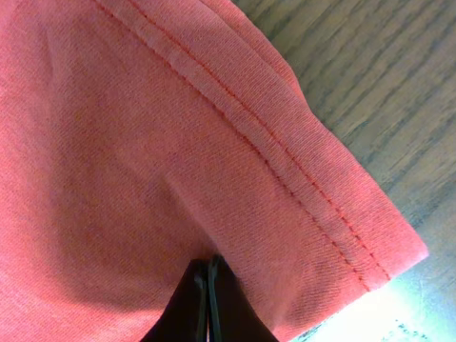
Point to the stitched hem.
[305, 180]
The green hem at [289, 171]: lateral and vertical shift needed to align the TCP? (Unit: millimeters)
I can't spot any green hem.
